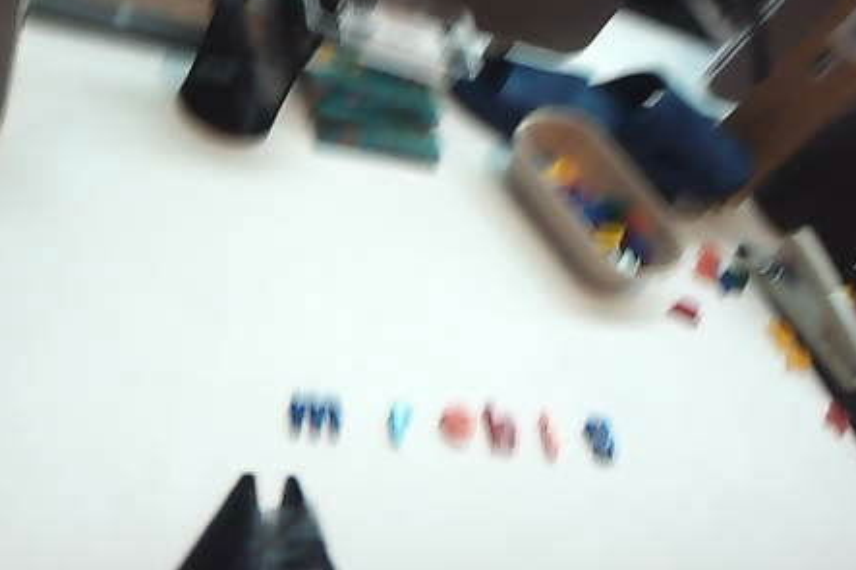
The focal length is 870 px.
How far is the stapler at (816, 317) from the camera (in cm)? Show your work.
Physical size ~ 5.6 cm
Endpoints: (798, 329), (849, 298)
Size in the image = sqrt((849 - 798)**2 + (329 - 298)**2) = 60 px
Distance = focal length * physical size / size in the image = 870 * 5.6 / 60 = 81.2 cm
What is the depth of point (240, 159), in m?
0.699
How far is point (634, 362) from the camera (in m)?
0.732
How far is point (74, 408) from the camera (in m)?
0.488
